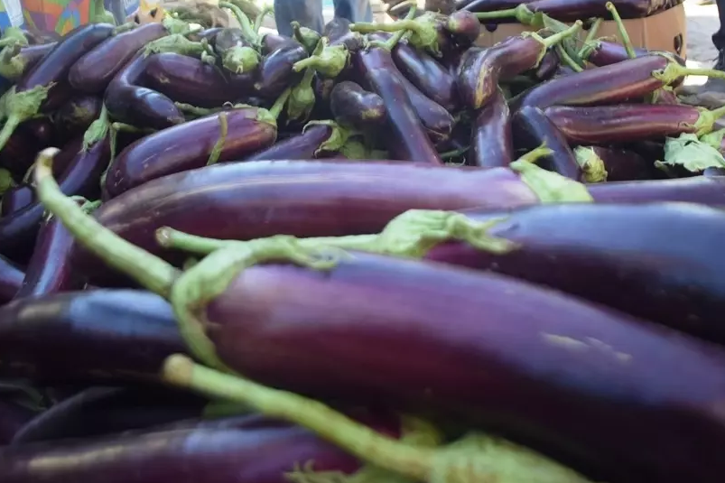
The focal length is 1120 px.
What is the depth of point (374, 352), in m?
1.049
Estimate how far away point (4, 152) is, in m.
1.746
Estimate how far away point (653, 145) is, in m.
1.695
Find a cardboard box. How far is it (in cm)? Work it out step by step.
Location: (636, 31)
Endpoints: (480, 34), (686, 31)
Span in pixels = √((686 − 480)² + (34 − 31)²) = 206 px
True span ≈ 43.3 cm
Depth = focal length × true span ÷ span in pixels = 1120 × 43.3 ÷ 206 = 235.4 cm
